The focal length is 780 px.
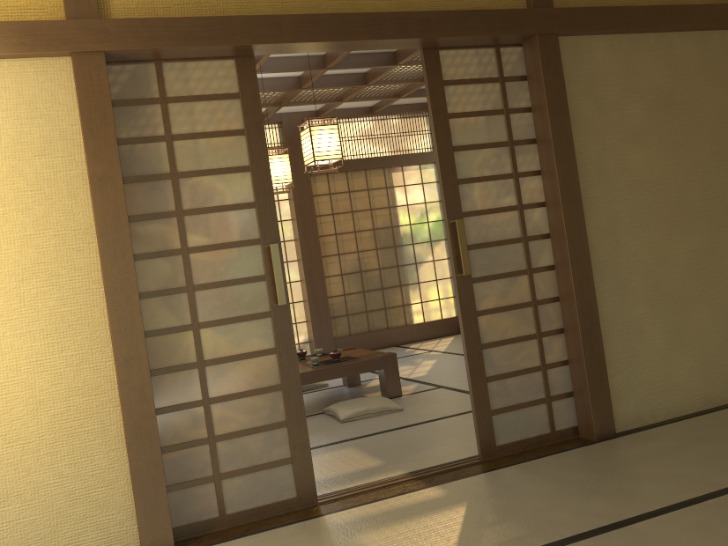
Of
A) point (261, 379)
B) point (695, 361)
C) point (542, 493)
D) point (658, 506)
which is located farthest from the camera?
point (695, 361)

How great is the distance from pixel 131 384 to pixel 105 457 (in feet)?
1.10

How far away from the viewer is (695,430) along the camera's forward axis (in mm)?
4237

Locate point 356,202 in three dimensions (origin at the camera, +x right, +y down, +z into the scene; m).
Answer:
(-0.09, -0.87, 9.67)

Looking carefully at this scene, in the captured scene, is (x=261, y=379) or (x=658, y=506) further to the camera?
(x=261, y=379)

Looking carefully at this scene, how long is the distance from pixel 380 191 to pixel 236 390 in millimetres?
6315

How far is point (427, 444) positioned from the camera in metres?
4.69

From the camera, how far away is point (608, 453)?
4.02 meters

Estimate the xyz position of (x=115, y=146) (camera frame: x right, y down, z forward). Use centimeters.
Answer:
(-110, -56, 338)

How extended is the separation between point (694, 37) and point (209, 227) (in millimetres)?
3157

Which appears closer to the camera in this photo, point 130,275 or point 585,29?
point 130,275

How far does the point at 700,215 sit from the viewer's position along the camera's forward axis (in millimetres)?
4718

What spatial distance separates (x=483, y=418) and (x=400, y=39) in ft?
6.68

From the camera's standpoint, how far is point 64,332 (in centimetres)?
333

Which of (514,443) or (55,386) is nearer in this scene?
(55,386)

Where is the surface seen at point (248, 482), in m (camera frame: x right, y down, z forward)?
(-0.56, 1.00, 3.75)

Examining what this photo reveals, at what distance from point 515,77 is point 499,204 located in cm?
73

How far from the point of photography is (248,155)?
3790 millimetres

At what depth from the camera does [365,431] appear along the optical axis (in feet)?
17.2

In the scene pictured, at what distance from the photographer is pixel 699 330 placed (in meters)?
4.68

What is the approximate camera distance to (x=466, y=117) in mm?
4279

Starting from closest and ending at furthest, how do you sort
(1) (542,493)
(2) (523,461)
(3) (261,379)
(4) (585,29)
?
1. (1) (542,493)
2. (3) (261,379)
3. (2) (523,461)
4. (4) (585,29)

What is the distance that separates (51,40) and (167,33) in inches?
19.6
